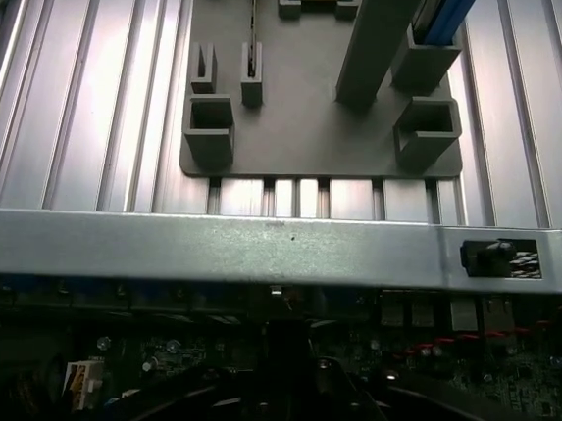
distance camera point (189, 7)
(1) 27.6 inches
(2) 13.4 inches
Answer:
(2)
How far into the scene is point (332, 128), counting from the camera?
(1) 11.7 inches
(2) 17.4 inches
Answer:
(1)
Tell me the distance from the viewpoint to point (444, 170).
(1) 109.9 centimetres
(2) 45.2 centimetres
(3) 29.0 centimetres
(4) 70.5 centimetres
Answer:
(3)
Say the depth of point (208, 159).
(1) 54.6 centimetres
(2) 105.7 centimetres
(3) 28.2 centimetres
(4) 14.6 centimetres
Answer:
(3)
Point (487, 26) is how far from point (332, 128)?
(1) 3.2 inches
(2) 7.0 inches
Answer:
(2)
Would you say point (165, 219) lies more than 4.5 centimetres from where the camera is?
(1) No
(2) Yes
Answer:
(2)
